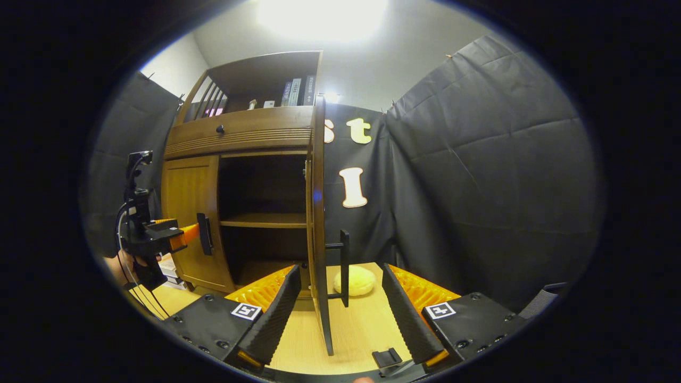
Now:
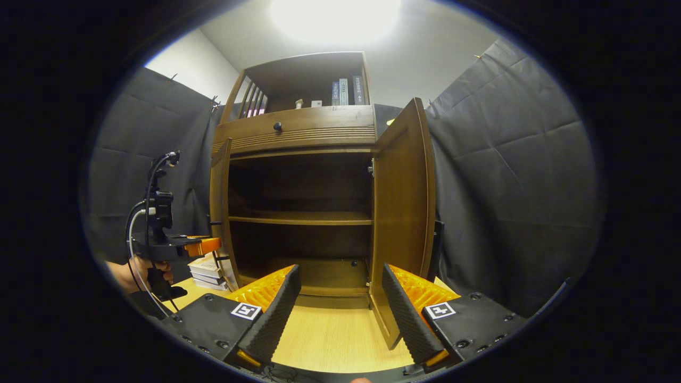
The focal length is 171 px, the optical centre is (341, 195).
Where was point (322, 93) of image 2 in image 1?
[276, 94]
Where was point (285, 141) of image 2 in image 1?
[229, 143]
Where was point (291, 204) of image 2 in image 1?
[241, 205]
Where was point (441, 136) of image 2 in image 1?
[400, 137]
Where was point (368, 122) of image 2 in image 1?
[306, 123]
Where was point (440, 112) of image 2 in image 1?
[401, 113]
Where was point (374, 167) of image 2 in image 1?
[306, 170]
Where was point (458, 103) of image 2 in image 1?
[420, 104]
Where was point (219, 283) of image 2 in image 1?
[178, 282]
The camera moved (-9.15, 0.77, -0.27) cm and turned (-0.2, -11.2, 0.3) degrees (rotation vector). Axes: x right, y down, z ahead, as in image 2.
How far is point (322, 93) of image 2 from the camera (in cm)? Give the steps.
In image 1: (276, 94)
Lens distortion: too large to triangulate
Depth ≈ 80.3 cm
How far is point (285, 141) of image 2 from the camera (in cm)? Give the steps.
In image 1: (229, 143)
Lens distortion: too large to triangulate
Depth ≈ 45.9 cm
